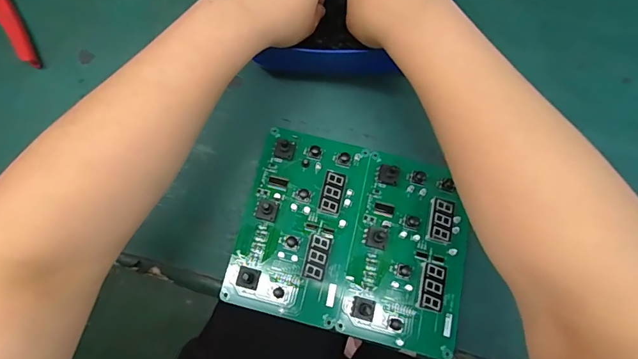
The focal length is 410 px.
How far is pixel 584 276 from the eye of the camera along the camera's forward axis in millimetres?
192

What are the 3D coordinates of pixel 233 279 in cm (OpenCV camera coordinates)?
(-7.5, 8.6, 35.6)

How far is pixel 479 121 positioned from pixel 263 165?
0.702 feet

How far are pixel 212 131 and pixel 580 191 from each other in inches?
12.37

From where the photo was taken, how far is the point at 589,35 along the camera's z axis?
437 millimetres

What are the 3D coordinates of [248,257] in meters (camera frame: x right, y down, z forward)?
(-0.063, 0.068, 0.362)

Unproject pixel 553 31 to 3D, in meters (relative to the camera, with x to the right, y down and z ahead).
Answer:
(0.256, -0.163, 0.440)

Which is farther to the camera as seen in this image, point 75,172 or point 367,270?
point 367,270

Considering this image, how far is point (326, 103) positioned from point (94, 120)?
9.40 inches

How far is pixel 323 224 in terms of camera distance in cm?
37.3

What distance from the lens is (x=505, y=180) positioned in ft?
0.71

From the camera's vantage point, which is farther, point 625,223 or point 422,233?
point 422,233

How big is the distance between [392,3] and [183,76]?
0.15 meters

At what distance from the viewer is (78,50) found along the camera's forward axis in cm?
42.1

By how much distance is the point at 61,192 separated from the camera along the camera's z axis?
0.717 feet

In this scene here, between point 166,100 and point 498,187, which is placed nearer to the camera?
point 498,187

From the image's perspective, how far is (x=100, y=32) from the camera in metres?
0.43

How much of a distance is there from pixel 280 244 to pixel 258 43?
17.6 cm

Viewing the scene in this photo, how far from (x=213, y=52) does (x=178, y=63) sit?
0.02 meters

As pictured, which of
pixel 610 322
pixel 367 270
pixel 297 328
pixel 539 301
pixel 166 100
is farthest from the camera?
pixel 297 328

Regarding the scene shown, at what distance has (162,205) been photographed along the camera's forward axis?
39.2 cm

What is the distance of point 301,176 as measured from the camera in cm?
38.5

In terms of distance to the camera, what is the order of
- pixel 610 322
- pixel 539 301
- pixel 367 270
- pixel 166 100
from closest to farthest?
pixel 610 322
pixel 539 301
pixel 166 100
pixel 367 270
